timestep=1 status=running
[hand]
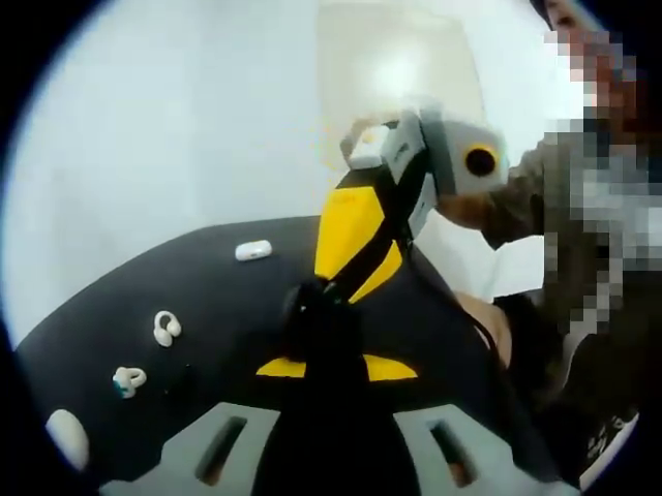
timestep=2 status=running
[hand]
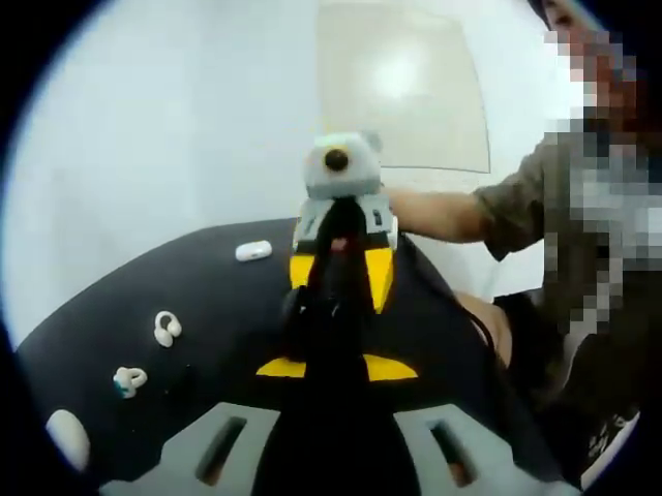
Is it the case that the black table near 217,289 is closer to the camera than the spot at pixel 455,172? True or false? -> True
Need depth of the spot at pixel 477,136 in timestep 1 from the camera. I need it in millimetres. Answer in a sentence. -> The camera is 112 millimeters from the spot at pixel 477,136 in timestep 1.
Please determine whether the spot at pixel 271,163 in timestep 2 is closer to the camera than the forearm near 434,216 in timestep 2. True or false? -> False
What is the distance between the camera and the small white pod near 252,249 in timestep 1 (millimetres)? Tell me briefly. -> About 319 millimeters.
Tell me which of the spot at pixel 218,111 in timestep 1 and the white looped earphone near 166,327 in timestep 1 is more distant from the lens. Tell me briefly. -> The spot at pixel 218,111 in timestep 1, by depth.
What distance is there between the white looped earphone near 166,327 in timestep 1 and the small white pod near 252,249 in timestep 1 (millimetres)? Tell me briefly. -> roughly 199 millimeters
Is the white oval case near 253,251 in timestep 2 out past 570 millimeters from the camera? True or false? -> False
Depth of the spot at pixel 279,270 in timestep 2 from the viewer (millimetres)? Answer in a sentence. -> It's 273 millimeters away.
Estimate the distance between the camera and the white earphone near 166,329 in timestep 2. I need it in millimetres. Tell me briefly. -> Roughly 131 millimeters from the viewpoint.
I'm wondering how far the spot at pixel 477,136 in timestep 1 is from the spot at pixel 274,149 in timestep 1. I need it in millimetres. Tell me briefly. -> Estimated: 649 millimeters.
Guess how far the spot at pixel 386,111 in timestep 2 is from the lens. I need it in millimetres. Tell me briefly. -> 564 millimeters or so.
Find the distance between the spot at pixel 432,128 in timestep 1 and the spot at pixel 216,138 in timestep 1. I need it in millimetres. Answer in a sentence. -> That's roughly 768 millimeters.
